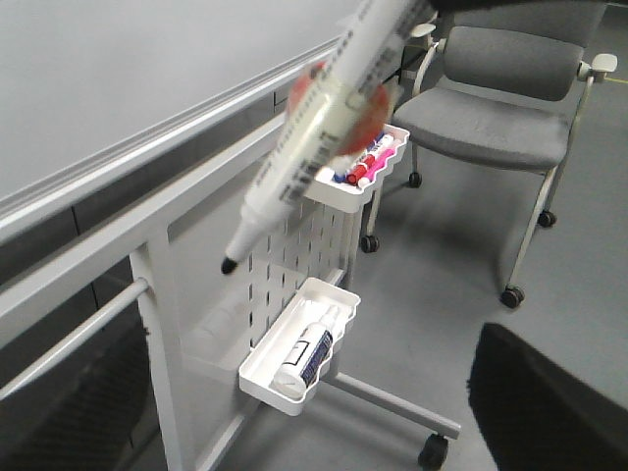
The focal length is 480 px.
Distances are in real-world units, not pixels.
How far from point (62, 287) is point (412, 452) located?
3.093 feet

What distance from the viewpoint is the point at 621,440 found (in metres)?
0.071

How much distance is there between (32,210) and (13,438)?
201mm

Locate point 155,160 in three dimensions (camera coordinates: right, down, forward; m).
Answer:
(-0.106, -0.037, 0.324)

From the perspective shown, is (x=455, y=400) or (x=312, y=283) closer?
(x=312, y=283)

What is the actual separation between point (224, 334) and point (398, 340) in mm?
873

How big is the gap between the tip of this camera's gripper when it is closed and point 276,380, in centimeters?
48.2

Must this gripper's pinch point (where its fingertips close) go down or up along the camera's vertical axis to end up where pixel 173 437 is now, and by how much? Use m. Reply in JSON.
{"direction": "down", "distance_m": 0.174}

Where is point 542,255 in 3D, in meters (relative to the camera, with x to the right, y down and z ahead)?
(0.779, 0.136, 1.668)

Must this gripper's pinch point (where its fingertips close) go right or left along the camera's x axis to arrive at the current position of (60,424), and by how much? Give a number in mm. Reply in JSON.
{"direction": "left", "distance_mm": 39}

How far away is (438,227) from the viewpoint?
175.7 centimetres

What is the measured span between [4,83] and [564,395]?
0.779 ft

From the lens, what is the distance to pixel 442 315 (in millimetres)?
1385

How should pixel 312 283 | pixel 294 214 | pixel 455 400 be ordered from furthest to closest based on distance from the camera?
pixel 455 400 → pixel 312 283 → pixel 294 214

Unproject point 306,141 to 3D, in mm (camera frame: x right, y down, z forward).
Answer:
(-2, -20, 132)

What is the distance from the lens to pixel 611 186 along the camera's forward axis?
2.135 metres

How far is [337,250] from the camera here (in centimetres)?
83.7

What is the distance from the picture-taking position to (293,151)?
13.4 cm

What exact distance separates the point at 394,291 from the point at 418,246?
0.261m

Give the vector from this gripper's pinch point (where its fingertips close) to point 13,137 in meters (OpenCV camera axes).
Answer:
(-0.138, -0.069, 0.108)

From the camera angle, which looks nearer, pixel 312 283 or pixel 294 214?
pixel 294 214

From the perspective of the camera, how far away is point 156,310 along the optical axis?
14.26 inches

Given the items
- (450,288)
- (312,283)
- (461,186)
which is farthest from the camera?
(461,186)

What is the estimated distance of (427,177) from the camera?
6.793 ft

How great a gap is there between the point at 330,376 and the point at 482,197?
1.202m

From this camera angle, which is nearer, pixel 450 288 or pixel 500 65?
pixel 450 288

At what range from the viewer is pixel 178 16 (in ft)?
0.988
